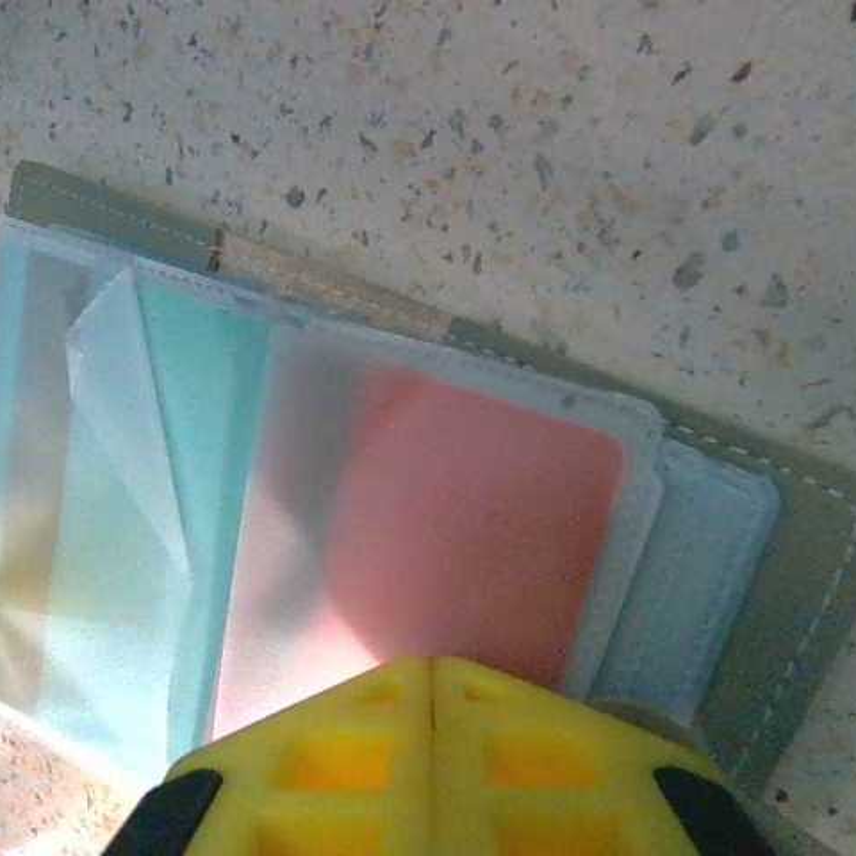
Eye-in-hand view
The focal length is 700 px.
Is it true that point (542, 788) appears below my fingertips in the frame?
Yes

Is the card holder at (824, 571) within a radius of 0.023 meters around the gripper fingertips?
No

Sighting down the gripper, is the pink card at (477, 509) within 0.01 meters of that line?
No

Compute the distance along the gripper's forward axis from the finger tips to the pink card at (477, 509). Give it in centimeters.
0.9 centimeters

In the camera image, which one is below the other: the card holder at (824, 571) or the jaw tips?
The jaw tips

